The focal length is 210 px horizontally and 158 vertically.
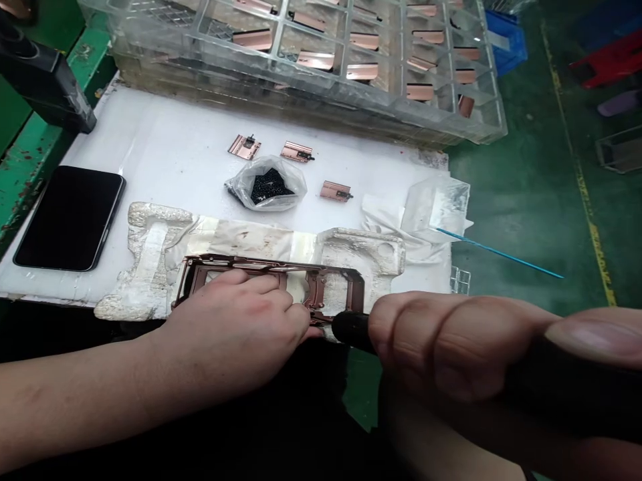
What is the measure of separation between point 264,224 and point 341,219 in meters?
0.12

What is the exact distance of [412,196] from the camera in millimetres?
411

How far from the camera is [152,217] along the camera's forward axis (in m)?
0.19

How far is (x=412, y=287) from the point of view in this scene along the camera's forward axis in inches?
14.43

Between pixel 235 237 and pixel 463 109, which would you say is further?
pixel 463 109

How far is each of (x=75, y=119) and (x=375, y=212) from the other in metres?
0.43

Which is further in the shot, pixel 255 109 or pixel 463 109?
pixel 463 109

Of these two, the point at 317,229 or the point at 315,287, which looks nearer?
the point at 315,287

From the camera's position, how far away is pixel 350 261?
28.4 centimetres

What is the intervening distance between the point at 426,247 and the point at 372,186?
15.2 cm

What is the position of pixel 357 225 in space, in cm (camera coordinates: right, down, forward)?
(5.1, -3.0, 35.4)

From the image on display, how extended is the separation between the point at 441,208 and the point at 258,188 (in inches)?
12.01

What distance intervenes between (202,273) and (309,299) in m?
0.13

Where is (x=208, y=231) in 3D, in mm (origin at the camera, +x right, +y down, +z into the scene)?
(-135, -15, 231)

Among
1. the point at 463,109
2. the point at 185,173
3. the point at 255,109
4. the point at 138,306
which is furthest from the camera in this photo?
the point at 463,109

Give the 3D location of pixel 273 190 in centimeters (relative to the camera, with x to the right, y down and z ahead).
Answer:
(-6.7, -9.6, 29.6)

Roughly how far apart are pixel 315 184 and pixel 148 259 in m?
0.27

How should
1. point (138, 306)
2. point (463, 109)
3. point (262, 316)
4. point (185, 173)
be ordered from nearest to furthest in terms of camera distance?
point (262, 316), point (138, 306), point (185, 173), point (463, 109)

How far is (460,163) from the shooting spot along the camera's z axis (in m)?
1.98

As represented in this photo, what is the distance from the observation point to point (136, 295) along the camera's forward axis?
183 mm

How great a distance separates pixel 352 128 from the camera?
1.279 feet

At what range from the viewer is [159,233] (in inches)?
8.11

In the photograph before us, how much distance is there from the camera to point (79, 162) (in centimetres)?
19.4
